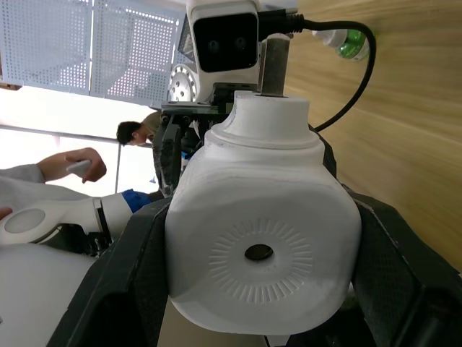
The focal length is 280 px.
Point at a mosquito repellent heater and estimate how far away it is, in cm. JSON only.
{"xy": [260, 246], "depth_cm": 8.5}
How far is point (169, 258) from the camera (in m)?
0.081
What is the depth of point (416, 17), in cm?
28.6
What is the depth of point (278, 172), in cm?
7.6
